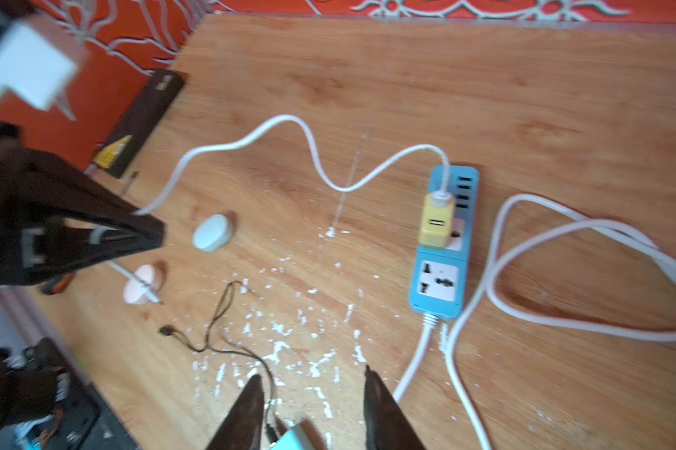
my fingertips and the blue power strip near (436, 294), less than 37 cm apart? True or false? true
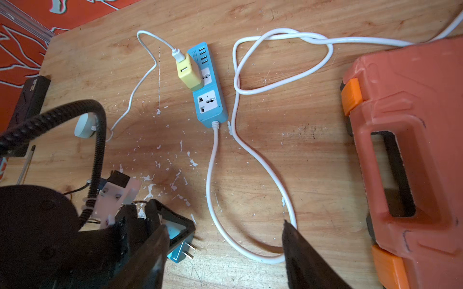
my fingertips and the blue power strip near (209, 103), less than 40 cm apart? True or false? true
